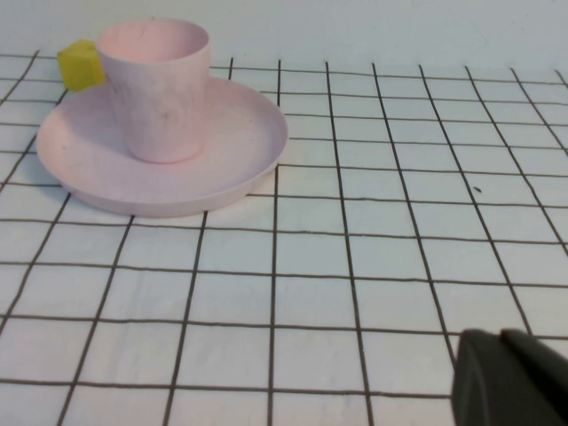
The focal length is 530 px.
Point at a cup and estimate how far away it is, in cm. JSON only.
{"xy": [161, 89], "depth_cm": 37.4}
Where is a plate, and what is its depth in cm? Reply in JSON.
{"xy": [244, 146], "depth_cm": 45.5}
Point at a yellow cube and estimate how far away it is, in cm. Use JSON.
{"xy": [78, 65], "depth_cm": 49.6}
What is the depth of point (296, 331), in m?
0.332
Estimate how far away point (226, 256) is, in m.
0.373
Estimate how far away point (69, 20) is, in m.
0.570
